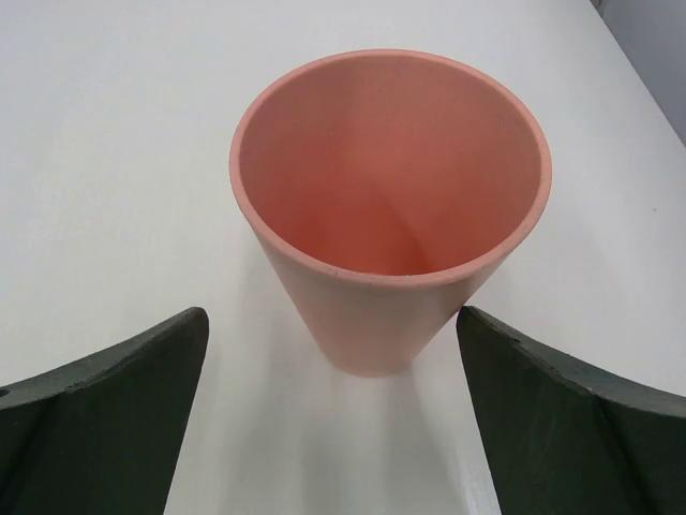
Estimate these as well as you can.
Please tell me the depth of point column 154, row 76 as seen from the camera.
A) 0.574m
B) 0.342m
B
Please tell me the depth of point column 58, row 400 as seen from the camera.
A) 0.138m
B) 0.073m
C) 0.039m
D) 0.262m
B
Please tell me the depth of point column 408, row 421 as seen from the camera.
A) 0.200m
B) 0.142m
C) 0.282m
A
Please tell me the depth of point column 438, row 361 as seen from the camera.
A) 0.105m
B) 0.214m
B
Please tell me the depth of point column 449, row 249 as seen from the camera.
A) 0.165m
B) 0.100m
A
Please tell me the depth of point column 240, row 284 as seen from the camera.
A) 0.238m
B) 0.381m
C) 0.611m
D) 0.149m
A
